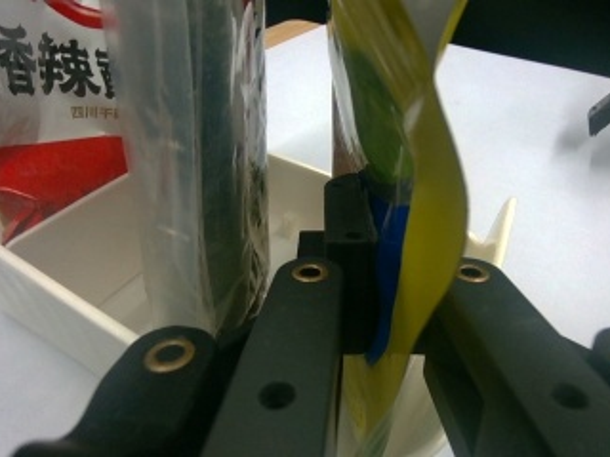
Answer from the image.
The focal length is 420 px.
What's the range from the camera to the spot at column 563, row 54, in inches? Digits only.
22.3
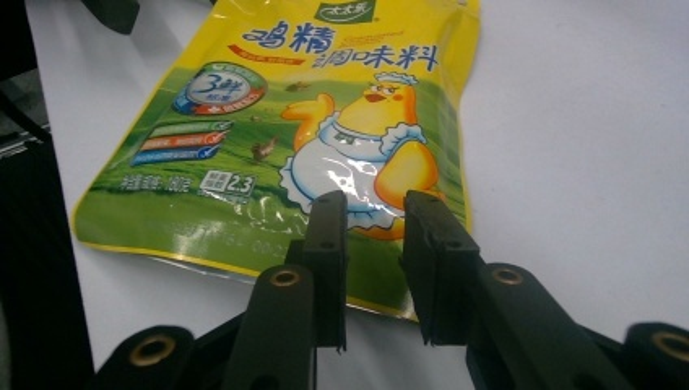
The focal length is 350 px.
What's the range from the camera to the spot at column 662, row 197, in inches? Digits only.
5.5
